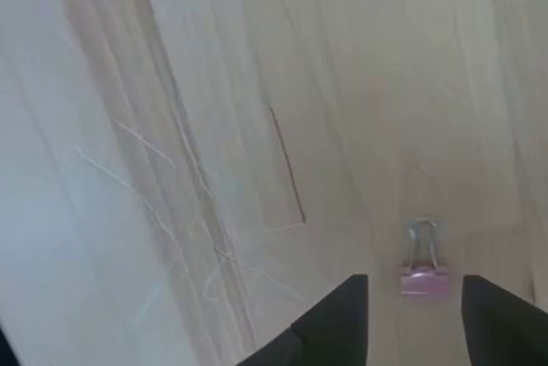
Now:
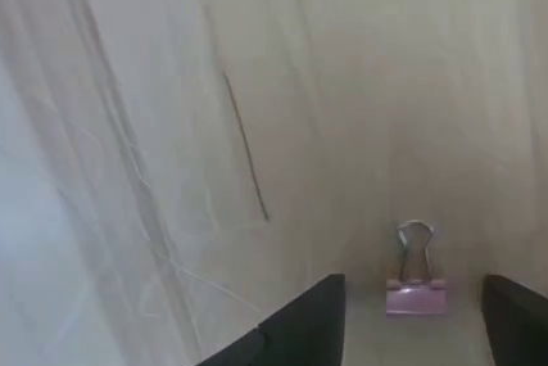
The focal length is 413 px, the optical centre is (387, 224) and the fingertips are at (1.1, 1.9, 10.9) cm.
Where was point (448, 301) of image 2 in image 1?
[450, 284]
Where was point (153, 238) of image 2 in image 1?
[214, 238]
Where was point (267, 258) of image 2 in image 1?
[306, 253]
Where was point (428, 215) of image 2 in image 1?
[431, 213]
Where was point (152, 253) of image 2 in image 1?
[214, 250]
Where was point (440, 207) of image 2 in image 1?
[441, 208]
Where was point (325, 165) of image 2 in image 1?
[350, 176]
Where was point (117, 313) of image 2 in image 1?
[185, 299]
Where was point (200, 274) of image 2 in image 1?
[253, 266]
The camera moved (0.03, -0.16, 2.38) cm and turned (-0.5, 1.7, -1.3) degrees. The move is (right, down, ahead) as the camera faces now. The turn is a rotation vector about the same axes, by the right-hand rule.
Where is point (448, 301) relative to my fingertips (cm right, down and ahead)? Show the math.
Match in image 1: (450, 284)
Lens distortion: small
With the camera's turn undone = (450, 284) rotated by (0.5, -1.7, 1.3) degrees = (436, 281)
Shift in y = 281 - 301 = -20 px
Pixels from centre = 281 - 224 = 57 px
Depth = (focal length × move down - pixels from centre × move ahead) / shift = (413 × (-0.16) - 57 × 2.38) / (-20) = (-66.08 - 135.66) / (-20) = -201.74 / (-20) = 10.1 cm
Right of the camera = (x - centre x) × depth / focal length = (448 - 387) × 10.1 / 413 = 1.5 cm
Down from the camera = (y - centre y) × depth / focal length = (301 - 224) × 10.1 / 413 = 1.9 cm
From the fingertips = (right, down, depth) - fingertips = (1.5, 1.9, 10.1) - (1.1, 1.9, 10.9) = (0.4, 0.0, -0.8) cm
Between the fingers? yes
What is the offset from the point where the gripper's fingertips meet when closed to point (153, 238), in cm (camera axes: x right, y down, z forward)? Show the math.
Match in image 1: (214, 238)
Lens distortion: small
With the camera's turn undone = (214, 238) rotated by (0.5, -1.7, 1.3) degrees = (199, 230)
Shift in x = 199 - 153 = 46 px
Pixels from centre = 199 - 387 = -188 px
Depth = (focal length × move right - pixels from centre × move ahead) / shift = (413 × 0.03 - (-188) × 2.38) / 46 = (12.39 - (-447.44)) / 46 = 459.83 / 46 = 10.0 cm
Right of the camera = (x - centre x) × depth / focal length = (153 - 387) × 10.0 / 413 = -5.7 cm
Down from the camera = (y - centre y) × depth / focal length = (238 - 224) × 10.0 / 413 = 0.3 cm
From the fingertips = (right, down, depth) - fingertips = (-5.7, 0.3, 10.0) - (1.1, 1.9, 10.9) = (-6.8, -1.6, -0.9) cm
Between the fingers? no
